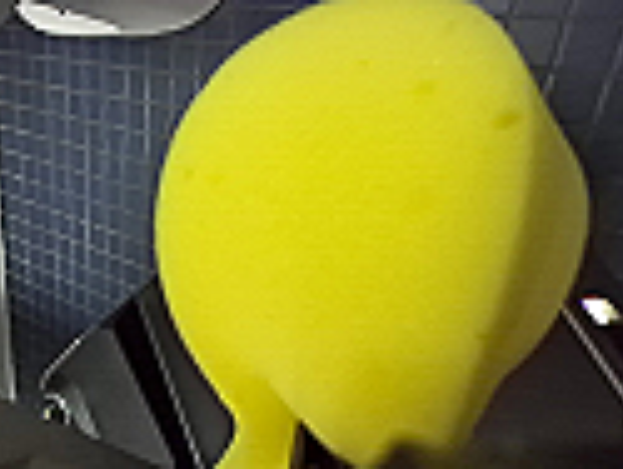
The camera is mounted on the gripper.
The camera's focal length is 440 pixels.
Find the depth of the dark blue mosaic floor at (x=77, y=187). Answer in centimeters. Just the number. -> 85.1
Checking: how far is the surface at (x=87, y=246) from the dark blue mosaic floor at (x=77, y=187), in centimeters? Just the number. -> 12.7
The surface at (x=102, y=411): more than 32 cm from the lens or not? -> Yep.
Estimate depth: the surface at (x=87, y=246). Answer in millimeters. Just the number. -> 879
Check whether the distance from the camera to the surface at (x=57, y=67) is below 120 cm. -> Yep.
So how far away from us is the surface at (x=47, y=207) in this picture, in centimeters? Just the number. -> 90.5
